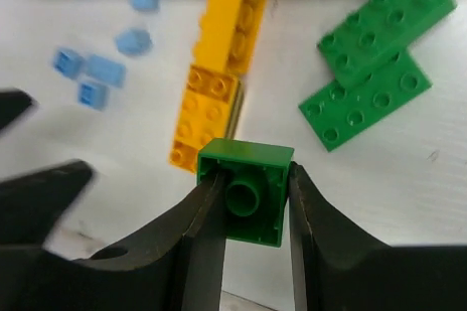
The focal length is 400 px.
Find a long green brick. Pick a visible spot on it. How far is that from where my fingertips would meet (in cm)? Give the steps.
Where the fingertips would meet: pixel (258, 175), depth ≈ 14.9 cm
Long green brick: pixel (338, 113), depth ≈ 21.3 cm
Forward = object depth - fingertip depth = 21.3 - 14.9 = 6.4 cm
Right of the fingertips ≈ 4.0 cm
Down from the fingertips ≈ -2.5 cm
Distance = √(forward² + right² + down²) = √(6.4² + 4.0² + (-2.5)²) = 8.0 cm
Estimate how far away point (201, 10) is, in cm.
24.7
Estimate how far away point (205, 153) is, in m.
0.13
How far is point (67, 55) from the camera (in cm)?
27.6
